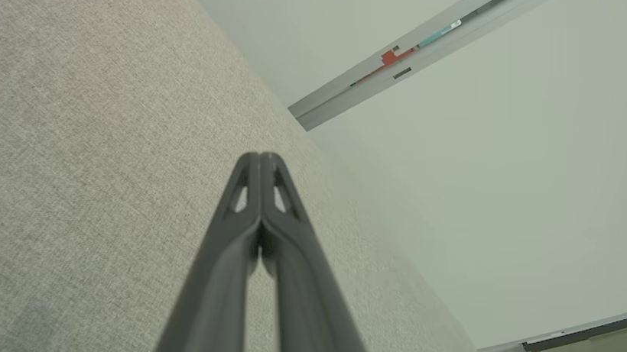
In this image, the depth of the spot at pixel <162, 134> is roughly 232 mm.
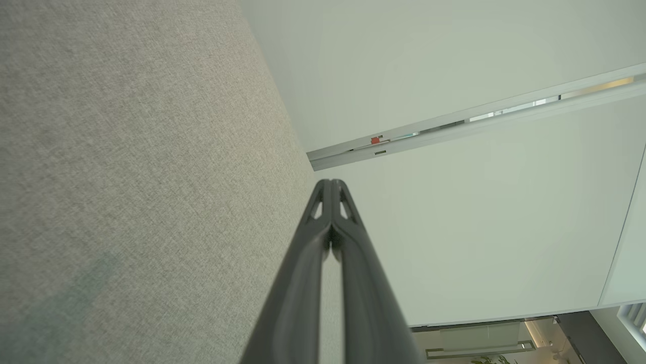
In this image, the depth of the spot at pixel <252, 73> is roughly 327 mm.
